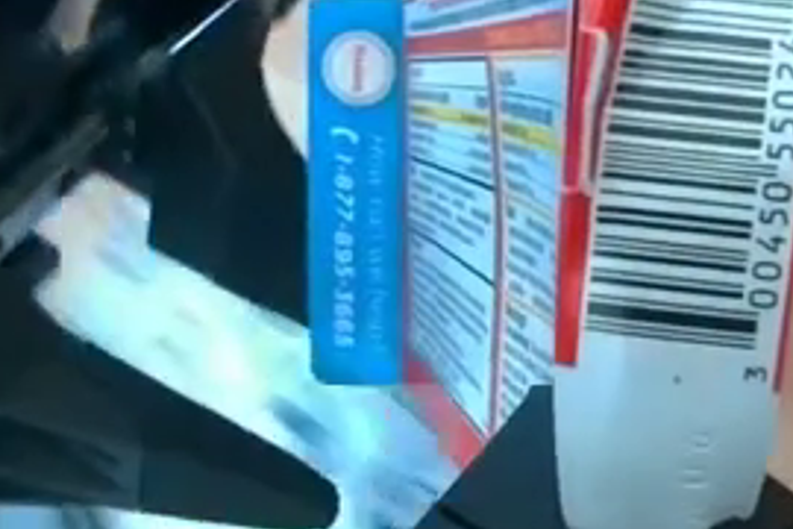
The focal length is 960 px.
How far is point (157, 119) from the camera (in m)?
0.188
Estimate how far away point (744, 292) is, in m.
0.074
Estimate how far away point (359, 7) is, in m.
0.145
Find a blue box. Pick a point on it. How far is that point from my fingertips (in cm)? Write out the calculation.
Where the fingertips would meet: at (621, 444), depth ~ 10.9 cm
Blue box: at (359, 45), depth ~ 14.6 cm
Ahead = object depth - fingertip depth = 14.6 - 10.9 = 3.7 cm
Right of the fingertips ~ -3.6 cm
Down from the fingertips ~ -5.4 cm
Total distance = sqrt(ahead**2 + right**2 + down**2) = sqrt(3.7**2 + (-3.6)**2 + (-5.4)**2) = 7.5 cm
